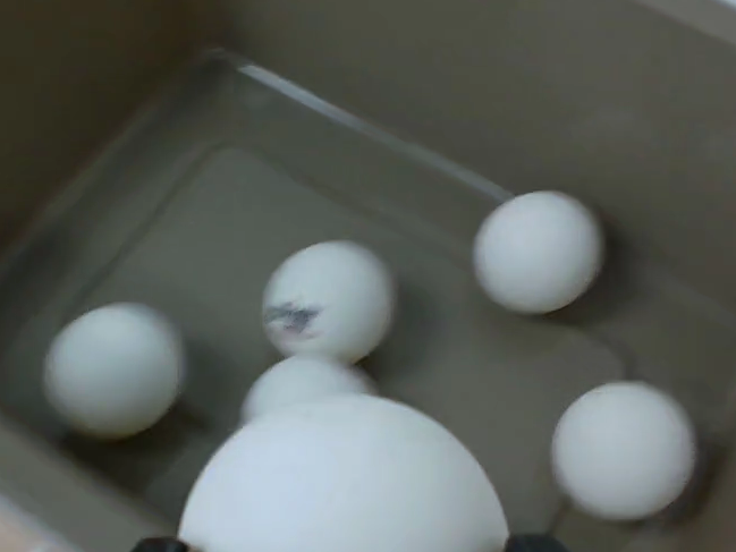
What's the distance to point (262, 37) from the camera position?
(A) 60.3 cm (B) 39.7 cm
B
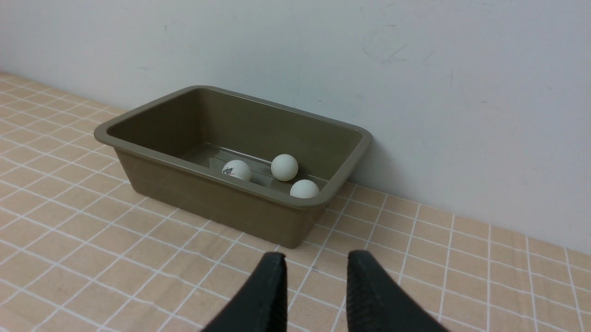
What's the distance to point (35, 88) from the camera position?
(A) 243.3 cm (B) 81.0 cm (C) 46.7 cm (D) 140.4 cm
B
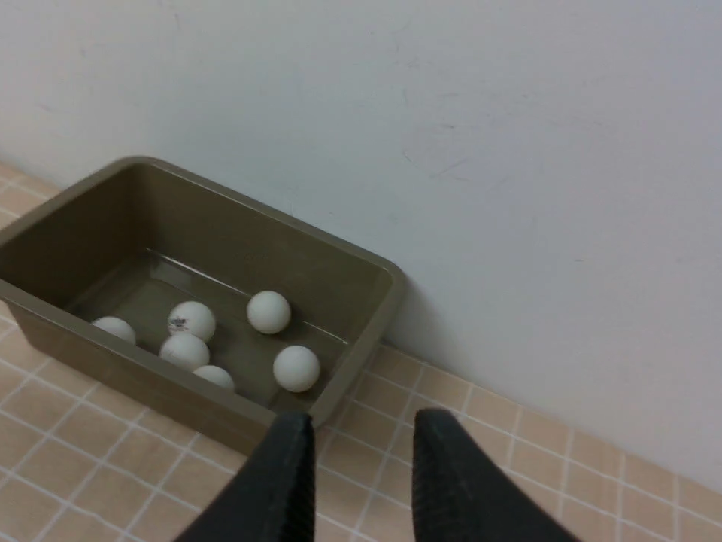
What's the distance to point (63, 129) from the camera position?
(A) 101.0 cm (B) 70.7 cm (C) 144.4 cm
B
